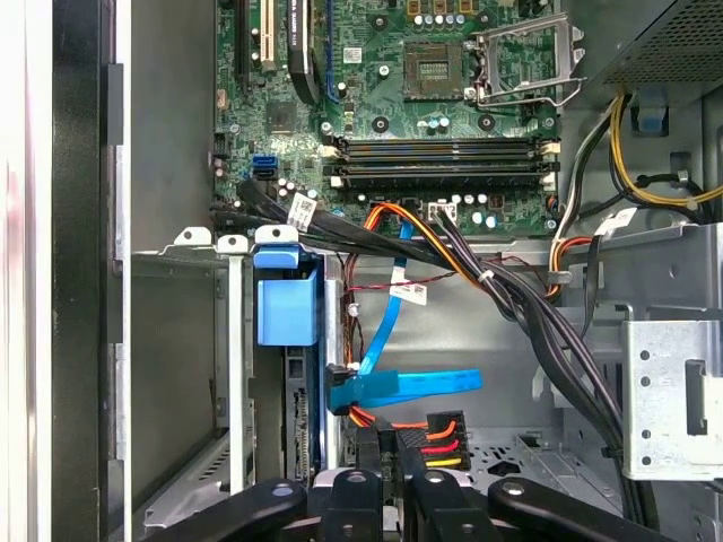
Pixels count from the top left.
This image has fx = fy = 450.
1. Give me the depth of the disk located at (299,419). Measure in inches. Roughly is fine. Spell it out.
Seven inches
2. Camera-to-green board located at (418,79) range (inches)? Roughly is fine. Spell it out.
Thirteen inches
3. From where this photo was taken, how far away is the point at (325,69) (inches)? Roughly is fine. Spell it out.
Twelve inches
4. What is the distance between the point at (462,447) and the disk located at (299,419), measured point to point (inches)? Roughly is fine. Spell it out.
Three inches
